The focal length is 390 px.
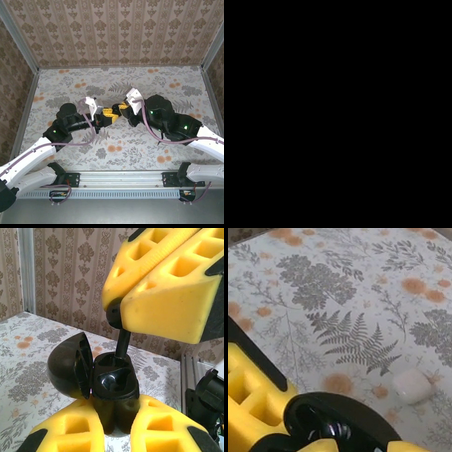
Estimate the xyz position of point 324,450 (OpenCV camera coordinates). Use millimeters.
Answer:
(-3, 24, 87)

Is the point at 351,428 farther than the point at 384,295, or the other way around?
the point at 384,295

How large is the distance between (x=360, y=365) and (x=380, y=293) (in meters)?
0.152

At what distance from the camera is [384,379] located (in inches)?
20.89

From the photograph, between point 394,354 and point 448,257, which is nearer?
point 394,354

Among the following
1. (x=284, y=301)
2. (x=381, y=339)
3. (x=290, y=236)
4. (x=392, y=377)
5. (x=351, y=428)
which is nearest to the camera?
(x=351, y=428)

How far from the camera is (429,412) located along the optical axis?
0.500 meters

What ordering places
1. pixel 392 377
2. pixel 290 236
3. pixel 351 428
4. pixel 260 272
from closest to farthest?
pixel 351 428 < pixel 392 377 < pixel 260 272 < pixel 290 236

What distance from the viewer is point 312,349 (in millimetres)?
561

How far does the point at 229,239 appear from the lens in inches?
31.00

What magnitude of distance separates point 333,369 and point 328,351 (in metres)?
0.033

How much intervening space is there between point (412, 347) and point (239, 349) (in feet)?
1.475

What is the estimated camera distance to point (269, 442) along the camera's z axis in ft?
0.403

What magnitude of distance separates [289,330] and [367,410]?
46.7 centimetres

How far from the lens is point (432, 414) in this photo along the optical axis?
0.498 m

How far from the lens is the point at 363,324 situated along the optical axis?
59.5cm

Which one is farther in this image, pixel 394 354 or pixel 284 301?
pixel 284 301

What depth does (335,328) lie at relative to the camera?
0.589 m

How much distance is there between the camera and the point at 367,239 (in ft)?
2.417

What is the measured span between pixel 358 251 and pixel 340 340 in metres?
0.217

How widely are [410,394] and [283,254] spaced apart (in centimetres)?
35.8

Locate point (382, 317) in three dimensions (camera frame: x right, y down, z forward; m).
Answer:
(0.067, -0.036, 0.605)

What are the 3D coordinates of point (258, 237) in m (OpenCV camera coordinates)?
(-0.154, -0.194, 0.730)
